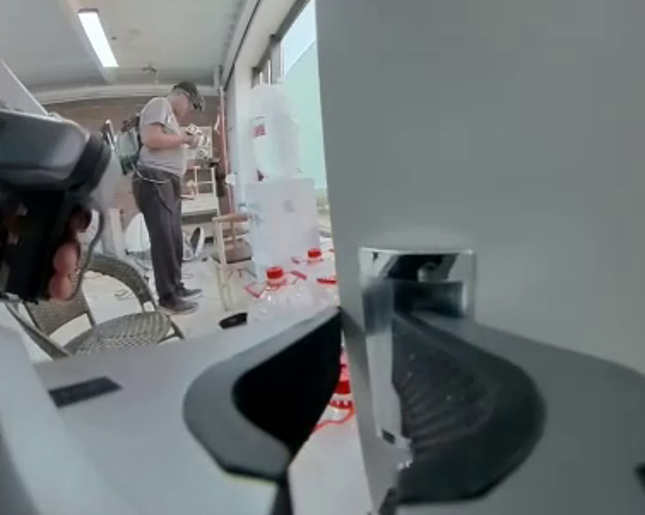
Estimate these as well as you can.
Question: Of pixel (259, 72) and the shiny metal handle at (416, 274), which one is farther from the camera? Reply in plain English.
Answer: When the shiny metal handle at (416, 274) and pixel (259, 72) are compared by camera distance, the farther is pixel (259, 72).

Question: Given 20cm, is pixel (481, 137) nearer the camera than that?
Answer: yes

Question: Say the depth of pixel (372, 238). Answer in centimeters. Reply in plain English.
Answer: The estimated depth of pixel (372, 238) from the camera is 10.9cm.

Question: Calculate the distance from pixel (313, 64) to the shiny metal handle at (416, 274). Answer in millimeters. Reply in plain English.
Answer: distance from pixel (313, 64) to the shiny metal handle at (416, 274) is roughly 2351mm

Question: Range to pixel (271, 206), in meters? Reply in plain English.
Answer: Pixel (271, 206) is at a depth of 1.244m.

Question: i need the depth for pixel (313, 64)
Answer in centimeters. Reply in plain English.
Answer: Seen from the camera, pixel (313, 64) lies at a depth of 180.6cm.

